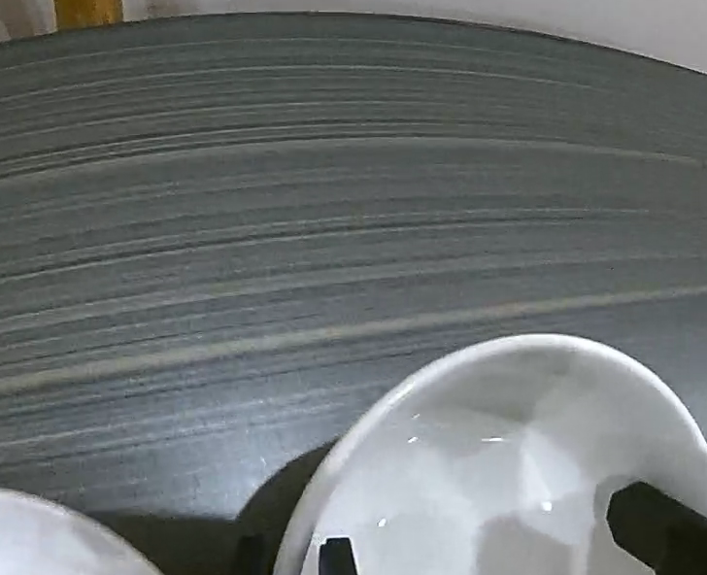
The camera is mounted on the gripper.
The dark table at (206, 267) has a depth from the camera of 0.191m.
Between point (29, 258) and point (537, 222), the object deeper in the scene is point (537, 222).
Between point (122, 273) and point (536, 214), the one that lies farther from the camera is point (536, 214).
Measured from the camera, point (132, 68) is 0.218m away.
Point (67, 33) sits 0.219m from the camera.
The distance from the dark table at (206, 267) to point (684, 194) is 0.244m.
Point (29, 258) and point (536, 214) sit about 0.193m from each other.
